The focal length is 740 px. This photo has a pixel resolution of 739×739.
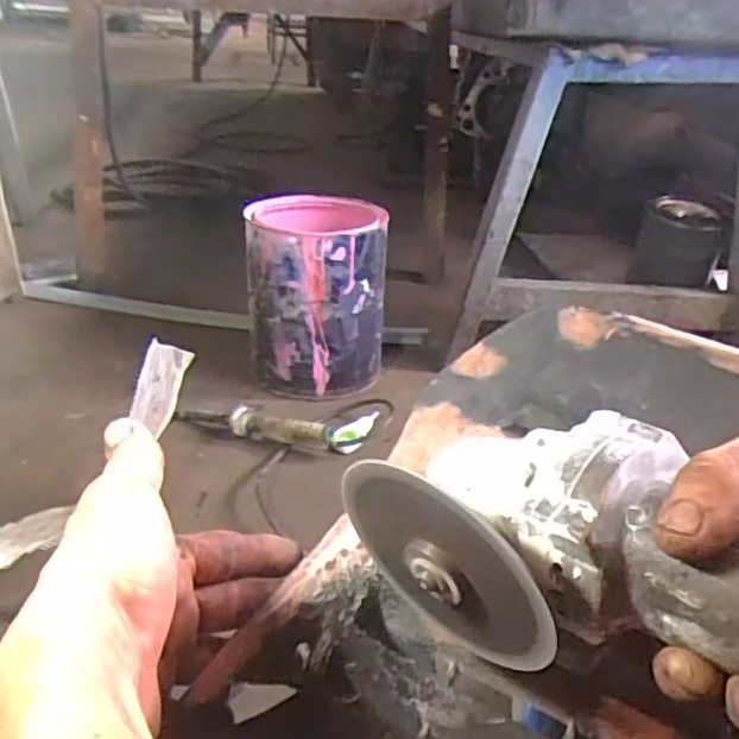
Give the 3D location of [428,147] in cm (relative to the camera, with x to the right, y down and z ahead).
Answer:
(13.6, -51.3, 172.3)

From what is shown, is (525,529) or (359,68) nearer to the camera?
(525,529)

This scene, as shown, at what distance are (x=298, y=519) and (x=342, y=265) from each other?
0.901 ft

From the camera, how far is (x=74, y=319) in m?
1.01

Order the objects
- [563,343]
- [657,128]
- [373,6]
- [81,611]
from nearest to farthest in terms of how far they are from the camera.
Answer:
[81,611] < [563,343] < [373,6] < [657,128]

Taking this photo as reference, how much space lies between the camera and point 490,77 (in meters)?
1.84

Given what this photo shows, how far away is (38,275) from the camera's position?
1.10 meters

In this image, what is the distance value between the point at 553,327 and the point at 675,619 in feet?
0.54

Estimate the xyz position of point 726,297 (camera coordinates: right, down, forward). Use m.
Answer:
(0.437, -0.088, 0.911)

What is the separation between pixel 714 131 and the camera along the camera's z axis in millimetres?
1460

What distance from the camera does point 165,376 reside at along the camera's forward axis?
2.054 feet

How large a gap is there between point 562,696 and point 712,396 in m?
0.15

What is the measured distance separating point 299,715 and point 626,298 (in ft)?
2.32

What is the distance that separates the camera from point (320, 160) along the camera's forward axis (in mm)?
1919

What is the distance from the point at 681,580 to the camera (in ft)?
0.79

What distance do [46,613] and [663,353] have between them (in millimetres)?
279

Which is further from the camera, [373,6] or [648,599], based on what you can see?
[373,6]

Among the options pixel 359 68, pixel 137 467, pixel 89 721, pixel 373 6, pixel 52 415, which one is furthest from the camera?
pixel 359 68

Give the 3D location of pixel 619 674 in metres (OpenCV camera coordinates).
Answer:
(0.108, 0.132, 0.322)

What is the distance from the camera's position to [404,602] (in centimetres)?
33.8

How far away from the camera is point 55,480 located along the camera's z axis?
2.361 ft

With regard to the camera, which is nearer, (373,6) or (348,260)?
(348,260)

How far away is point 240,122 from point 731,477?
2.24 meters
